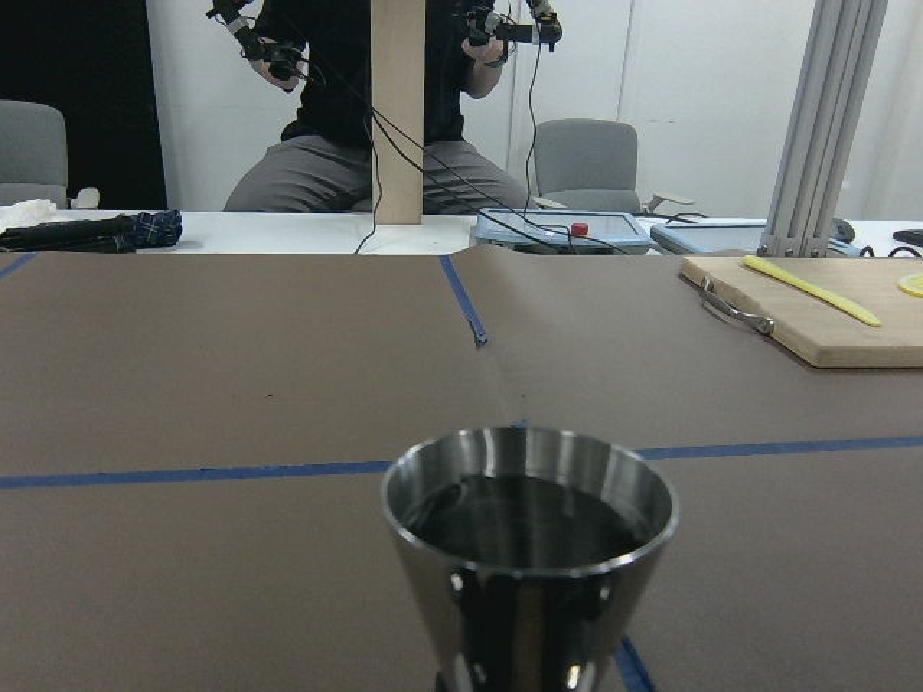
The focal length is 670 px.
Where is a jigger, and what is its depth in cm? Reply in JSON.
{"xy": [530, 532], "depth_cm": 19.9}
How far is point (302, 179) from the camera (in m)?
1.44
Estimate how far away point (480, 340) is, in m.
0.50
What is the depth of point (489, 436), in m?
0.21
